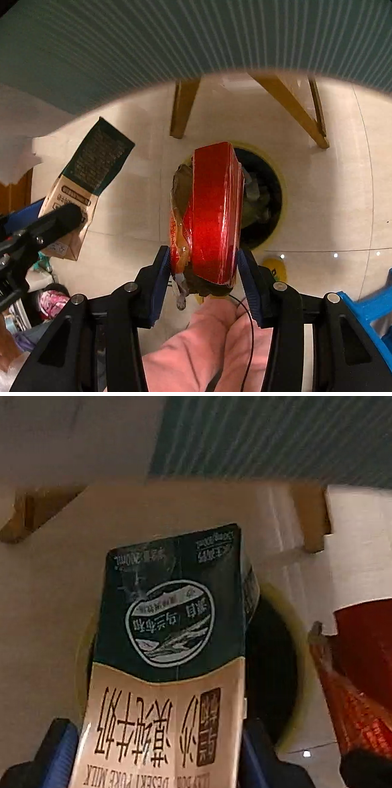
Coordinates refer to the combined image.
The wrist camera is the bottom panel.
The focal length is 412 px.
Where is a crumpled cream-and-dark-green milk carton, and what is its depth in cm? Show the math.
Location: (170, 693)
Opposite edges: (87, 695), (245, 701)
Span in pixels = sqrt((245 - 87)^2 + (701 - 695)^2) = 158 px
Real span: about 4.4 cm
Distance from the camera = focal length * real span / span in pixels = 412 * 4.4 / 158 = 11.5 cm
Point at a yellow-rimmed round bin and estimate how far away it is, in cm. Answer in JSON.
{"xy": [293, 659], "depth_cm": 41.1}
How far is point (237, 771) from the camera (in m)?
0.096
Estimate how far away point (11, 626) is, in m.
0.613
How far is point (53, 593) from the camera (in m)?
0.626
